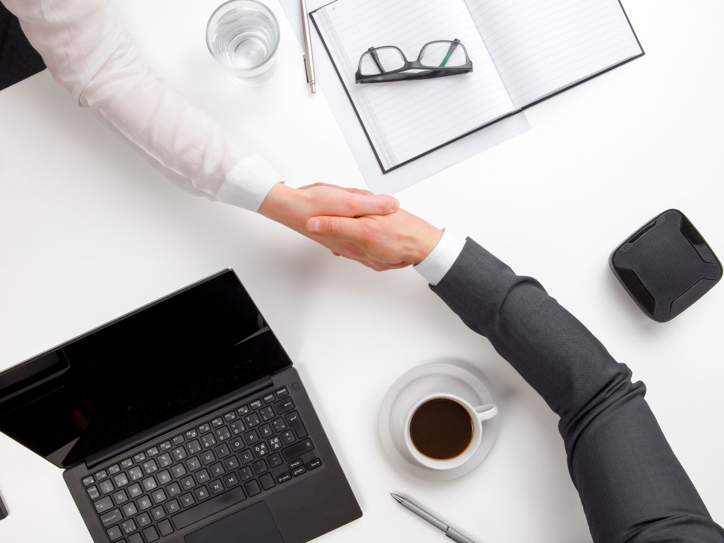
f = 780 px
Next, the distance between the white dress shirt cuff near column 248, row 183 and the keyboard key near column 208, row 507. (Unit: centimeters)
38.2
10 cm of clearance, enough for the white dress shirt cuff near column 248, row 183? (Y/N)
Y
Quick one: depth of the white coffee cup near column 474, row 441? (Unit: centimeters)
86.6
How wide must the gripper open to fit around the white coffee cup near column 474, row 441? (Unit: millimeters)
85
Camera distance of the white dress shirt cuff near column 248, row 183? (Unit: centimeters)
89.9
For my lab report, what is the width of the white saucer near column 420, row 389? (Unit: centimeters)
14.0
